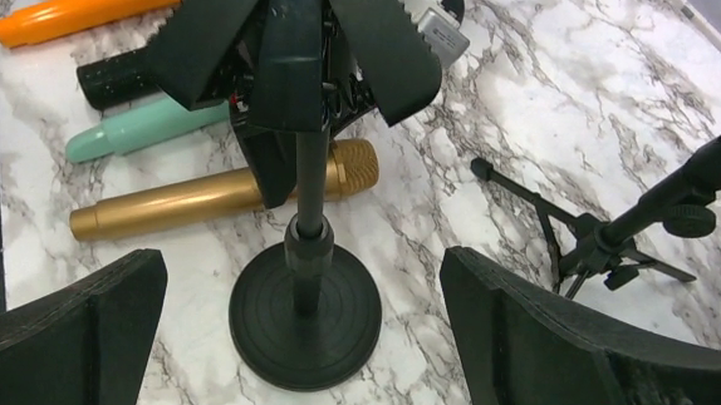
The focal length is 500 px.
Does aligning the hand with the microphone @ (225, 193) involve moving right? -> No.
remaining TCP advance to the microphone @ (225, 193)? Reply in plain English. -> 16.1cm forward.
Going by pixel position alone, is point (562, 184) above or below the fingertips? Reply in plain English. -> In the photo, point (562, 184) is above the fingertips.
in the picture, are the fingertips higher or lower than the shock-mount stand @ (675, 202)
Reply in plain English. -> The fingertips are lower in the picture.
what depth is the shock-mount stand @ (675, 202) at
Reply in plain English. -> Close to 25.3cm.
